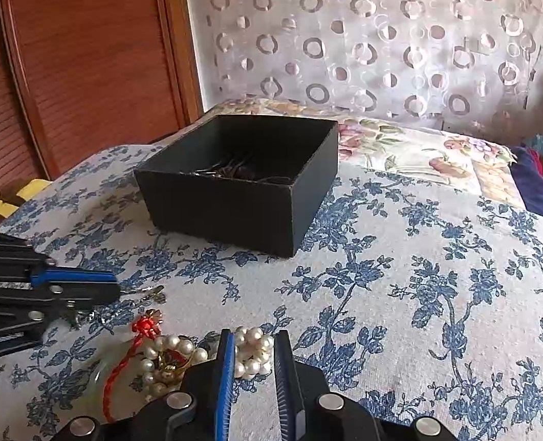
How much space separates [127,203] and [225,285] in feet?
0.545

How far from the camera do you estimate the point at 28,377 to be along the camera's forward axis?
140 mm

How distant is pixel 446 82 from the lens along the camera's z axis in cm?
161.7

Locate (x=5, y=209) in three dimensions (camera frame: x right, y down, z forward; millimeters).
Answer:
(-575, -48, 509)

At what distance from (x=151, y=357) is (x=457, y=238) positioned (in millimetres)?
230

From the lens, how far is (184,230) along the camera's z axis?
9.52 inches

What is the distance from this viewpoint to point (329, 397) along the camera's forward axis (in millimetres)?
75

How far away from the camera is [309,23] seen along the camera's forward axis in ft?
5.724

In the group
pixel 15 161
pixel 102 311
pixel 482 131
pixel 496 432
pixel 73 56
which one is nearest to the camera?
pixel 496 432

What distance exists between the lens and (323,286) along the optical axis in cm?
19.2

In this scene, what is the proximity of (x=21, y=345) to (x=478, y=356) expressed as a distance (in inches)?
9.44

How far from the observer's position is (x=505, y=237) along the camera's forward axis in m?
0.215

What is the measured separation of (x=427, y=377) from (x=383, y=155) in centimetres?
97.3

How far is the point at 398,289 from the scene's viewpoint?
18.4 centimetres

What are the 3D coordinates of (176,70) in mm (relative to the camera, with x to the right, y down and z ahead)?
(-414, -693, 1270)

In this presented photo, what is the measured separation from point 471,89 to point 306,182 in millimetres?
2002

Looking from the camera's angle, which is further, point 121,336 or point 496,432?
point 121,336

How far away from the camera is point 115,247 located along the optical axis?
9.47 inches

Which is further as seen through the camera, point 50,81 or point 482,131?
point 482,131

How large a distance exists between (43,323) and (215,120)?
0.249 m

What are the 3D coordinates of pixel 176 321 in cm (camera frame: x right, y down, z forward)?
(-5.7, 6.0, 17.7)

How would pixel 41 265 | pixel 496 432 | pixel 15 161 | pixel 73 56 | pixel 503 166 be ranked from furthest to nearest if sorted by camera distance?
pixel 503 166
pixel 73 56
pixel 15 161
pixel 41 265
pixel 496 432

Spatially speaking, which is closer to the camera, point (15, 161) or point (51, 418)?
point (51, 418)
